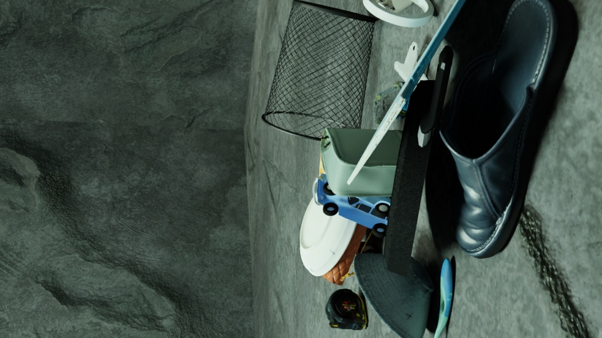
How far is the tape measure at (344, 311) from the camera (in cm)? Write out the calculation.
Edges: (325, 310), (367, 310)
Physical span ≈ 7.5 cm
Span in the image = 367 − 325 = 42 px
Focal length ≈ 560 px
Distance from the camera = focal length × physical span / span in the image = 560 × 7.5 / 42 = 100.0 cm
